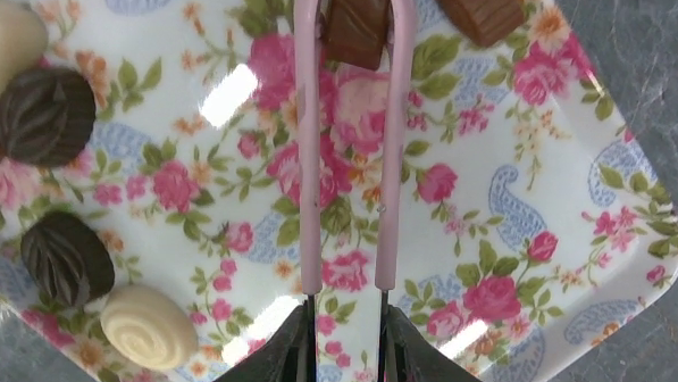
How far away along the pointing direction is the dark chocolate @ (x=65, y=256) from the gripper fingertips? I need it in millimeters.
The forward offset of the dark chocolate @ (x=65, y=256) from the gripper's fingertips along the gripper's axis is 20 mm.

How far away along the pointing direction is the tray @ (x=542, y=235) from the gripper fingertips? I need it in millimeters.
The forward offset of the tray @ (x=542, y=235) from the gripper's fingertips along the gripper's axis is 43 mm.

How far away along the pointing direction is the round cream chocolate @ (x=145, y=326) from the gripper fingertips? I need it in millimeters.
The forward offset of the round cream chocolate @ (x=145, y=326) from the gripper's fingertips along the gripper's axis is 6 mm.

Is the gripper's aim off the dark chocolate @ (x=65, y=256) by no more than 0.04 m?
No

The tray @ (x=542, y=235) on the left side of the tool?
No

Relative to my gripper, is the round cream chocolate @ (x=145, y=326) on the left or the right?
For alignment with the round cream chocolate @ (x=145, y=326), the direction of travel is left.

